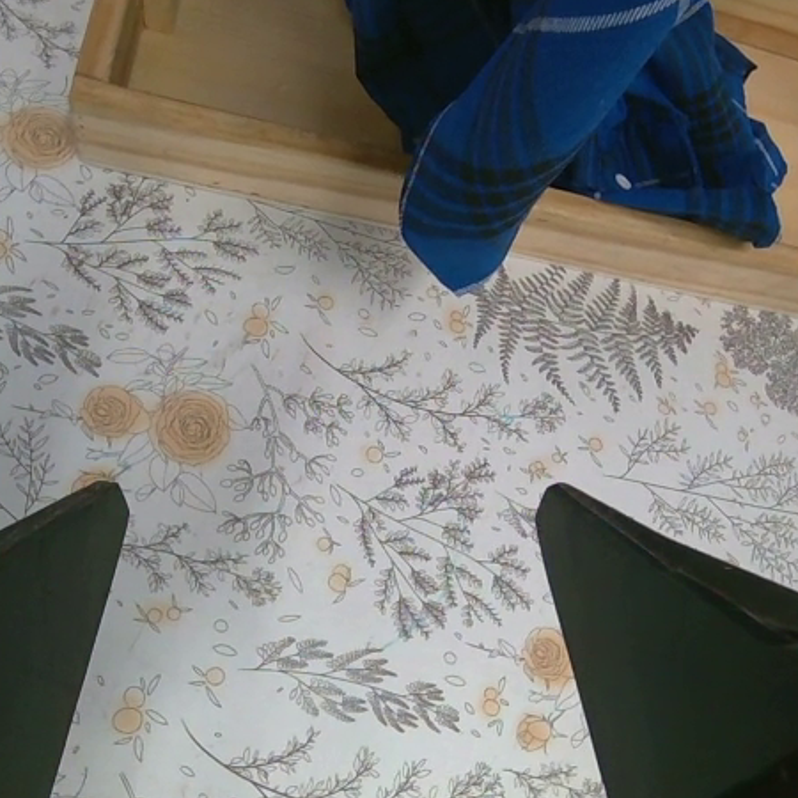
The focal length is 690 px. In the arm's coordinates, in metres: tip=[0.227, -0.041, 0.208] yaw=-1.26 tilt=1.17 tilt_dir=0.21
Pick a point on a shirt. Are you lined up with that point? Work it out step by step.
Shirt: at (596, 87)
Where the gripper would land if lowered straight down: (245, 562)
Offset right in the picture ≈ 0.068 m
Offset up in the picture ≈ 0.108 m
Picture right, in the arm's axes = (cos(yaw), sin(yaw)) = (cos(-1.26), sin(-1.26)) = (0.306, -0.952)
Picture up, in the arm's axes = (-sin(yaw), cos(yaw)) = (0.952, 0.306)
Move = offset right × picture right + offset up × picture up = 0.068 × (0.306, -0.952) + 0.108 × (0.952, 0.306) = (0.124, -0.032) m
Target = tip + move = (0.227, -0.041) + (0.124, -0.032) = (0.351, -0.073) m
Distance to move = √(0.124² + (-0.032)²) = 0.128 m
Lined up (within 0.02 m)? 0.128 ≥ 0.02, so no
